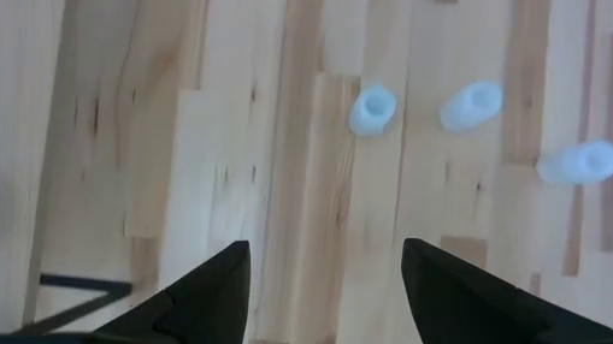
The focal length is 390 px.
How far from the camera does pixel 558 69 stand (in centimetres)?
39.3

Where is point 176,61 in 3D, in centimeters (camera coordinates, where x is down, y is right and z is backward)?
(-10.9, -13.0, -38.7)

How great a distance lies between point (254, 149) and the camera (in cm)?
38.0

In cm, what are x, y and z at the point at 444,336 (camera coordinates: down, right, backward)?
(3.5, 2.9, -8.2)

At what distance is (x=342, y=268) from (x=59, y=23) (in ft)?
0.97

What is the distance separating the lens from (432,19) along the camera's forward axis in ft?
1.30

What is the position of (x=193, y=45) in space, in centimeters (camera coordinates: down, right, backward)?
(-12.6, -11.3, -38.9)

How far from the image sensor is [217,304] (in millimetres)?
72

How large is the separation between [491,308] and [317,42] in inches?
14.12

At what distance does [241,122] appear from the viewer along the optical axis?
1.254 feet

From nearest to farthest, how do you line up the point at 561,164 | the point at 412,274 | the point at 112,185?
the point at 412,274 → the point at 561,164 → the point at 112,185

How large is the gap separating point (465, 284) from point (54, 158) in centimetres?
41.2

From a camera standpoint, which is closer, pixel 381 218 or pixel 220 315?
pixel 220 315

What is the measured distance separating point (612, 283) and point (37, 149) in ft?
1.61

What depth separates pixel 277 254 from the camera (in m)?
0.37

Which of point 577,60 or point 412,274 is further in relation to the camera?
point 577,60

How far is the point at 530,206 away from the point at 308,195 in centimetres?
21.3

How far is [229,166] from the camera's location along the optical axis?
37.8cm

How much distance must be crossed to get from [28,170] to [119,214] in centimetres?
15.0

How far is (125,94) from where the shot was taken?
383 mm

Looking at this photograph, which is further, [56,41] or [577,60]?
[577,60]

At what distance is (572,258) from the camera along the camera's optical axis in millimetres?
375

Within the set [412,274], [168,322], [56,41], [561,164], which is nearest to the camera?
[168,322]
